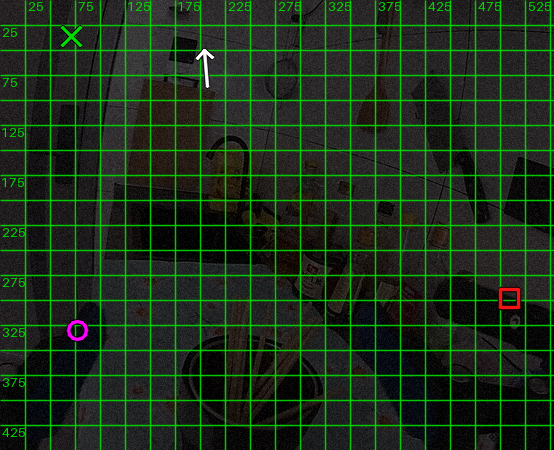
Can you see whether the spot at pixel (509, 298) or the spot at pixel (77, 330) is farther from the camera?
The spot at pixel (509, 298).
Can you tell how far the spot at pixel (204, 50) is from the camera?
Around 996 mm.
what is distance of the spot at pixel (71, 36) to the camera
Around 797 mm.
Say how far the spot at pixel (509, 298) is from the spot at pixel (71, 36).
Around 1232 mm.
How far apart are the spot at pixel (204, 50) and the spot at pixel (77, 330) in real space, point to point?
Around 1127 mm.
